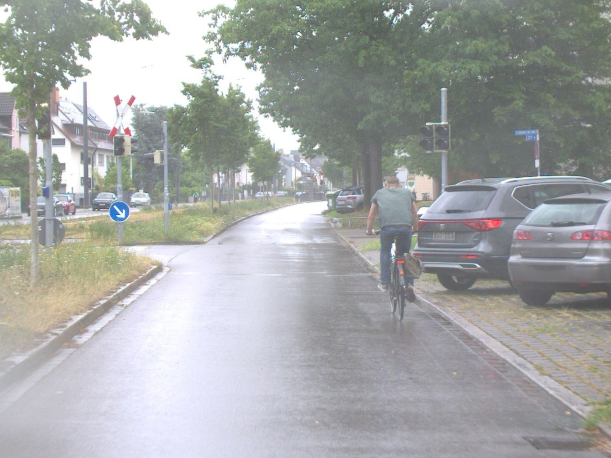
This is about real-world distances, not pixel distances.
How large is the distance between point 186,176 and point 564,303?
79.7ft

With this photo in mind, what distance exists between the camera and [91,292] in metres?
18.9

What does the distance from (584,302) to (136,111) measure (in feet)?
81.8

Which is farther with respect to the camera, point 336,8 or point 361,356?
point 336,8

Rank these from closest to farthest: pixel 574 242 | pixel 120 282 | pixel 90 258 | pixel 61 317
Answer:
pixel 61 317 → pixel 574 242 → pixel 120 282 → pixel 90 258

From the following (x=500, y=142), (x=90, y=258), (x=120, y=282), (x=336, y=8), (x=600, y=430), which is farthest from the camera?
(x=500, y=142)

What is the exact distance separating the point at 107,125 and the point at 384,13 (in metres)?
20.8

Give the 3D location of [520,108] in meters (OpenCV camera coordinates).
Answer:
(8.06, -4.51, 56.96)

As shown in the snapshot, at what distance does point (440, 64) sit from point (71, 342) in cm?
4309

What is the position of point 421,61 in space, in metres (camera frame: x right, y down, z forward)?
(4.77, -6.83, 62.07)

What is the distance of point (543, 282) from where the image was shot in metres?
18.6

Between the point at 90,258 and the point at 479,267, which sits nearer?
the point at 479,267

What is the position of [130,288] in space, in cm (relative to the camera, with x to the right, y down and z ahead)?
(-241, 81, 2085)

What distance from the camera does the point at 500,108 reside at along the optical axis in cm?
6126

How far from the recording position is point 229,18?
63548mm

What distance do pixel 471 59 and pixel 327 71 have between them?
6.28 meters

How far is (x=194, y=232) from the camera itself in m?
42.9

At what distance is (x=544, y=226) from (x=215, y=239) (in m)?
25.0

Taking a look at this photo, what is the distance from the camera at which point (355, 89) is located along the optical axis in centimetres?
5915

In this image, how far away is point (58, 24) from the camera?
62.4 feet

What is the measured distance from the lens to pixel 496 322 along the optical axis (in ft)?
56.7

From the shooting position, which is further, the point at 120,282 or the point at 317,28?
the point at 317,28

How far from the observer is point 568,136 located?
57239 millimetres
